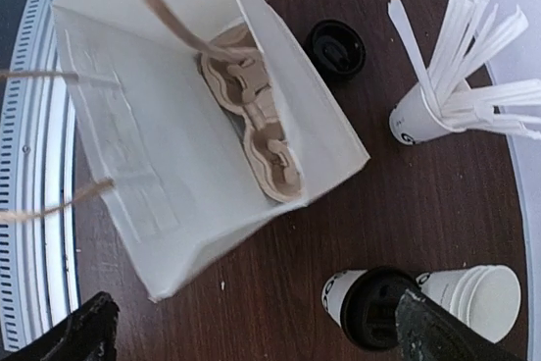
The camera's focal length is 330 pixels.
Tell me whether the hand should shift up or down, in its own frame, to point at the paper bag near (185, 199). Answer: down
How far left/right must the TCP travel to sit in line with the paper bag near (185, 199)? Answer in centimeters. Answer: left by 5.1
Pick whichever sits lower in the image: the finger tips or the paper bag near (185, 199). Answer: The finger tips
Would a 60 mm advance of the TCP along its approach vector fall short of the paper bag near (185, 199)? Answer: Yep
